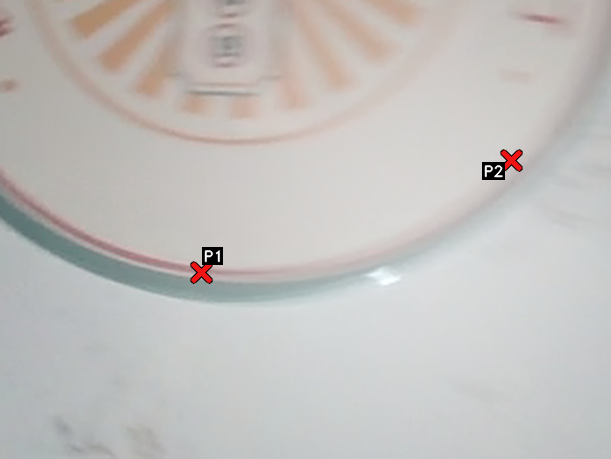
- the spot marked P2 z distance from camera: 20.3 centimeters.
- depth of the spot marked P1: 20.7 centimeters.
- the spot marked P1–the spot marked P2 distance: 7.9 centimeters.
